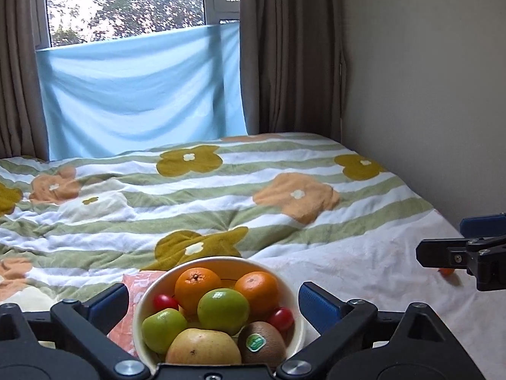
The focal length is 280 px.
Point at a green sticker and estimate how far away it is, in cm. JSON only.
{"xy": [256, 341], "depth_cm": 27.3}
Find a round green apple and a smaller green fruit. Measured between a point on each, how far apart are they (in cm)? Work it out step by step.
Round green apple: pixel (222, 308), depth ≈ 28.6 cm
Smaller green fruit: pixel (161, 327), depth ≈ 28.4 cm
Offset in the image plane ≈ 6.9 cm
Depth offset = 28.6 - 28.4 = 0.2 cm
Total distance = √(offset in the image plane² + depth offset²) = √(6.9² + 0.2²) = 6.9 cm
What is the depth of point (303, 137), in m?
1.347
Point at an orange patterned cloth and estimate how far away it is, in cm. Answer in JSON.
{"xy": [139, 282], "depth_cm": 39.4}
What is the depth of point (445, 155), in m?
0.792
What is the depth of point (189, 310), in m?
0.327
